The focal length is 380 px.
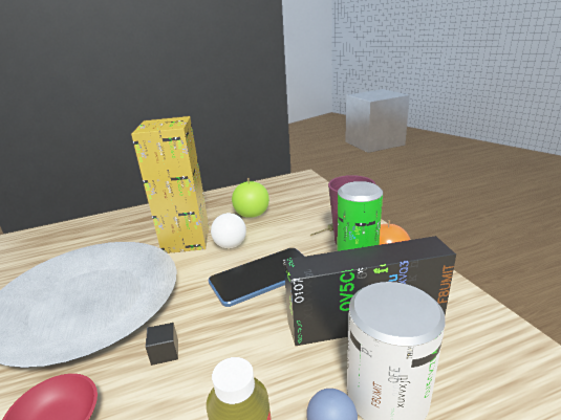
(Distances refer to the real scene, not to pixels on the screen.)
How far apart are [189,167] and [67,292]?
0.821 feet

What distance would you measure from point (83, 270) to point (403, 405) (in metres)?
0.484

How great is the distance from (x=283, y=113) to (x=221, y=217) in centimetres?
48.7

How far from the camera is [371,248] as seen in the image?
0.420 m

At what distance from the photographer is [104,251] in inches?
23.44

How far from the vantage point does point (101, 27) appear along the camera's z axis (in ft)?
2.504

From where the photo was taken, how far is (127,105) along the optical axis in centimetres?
83.9

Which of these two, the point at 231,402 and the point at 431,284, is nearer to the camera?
the point at 231,402

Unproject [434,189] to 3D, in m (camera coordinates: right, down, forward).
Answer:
(1.012, -0.137, 2.548)

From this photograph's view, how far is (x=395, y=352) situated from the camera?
0.933 ft

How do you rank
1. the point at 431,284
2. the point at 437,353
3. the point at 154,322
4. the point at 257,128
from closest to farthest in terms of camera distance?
the point at 437,353, the point at 431,284, the point at 154,322, the point at 257,128

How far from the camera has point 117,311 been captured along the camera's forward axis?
18.95 inches

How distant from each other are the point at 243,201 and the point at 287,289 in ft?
0.928

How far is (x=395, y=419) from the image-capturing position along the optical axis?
31.9 cm

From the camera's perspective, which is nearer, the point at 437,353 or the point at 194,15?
the point at 437,353

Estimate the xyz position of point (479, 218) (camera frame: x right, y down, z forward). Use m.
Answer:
(1.109, 0.048, 2.170)

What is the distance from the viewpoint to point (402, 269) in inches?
15.70
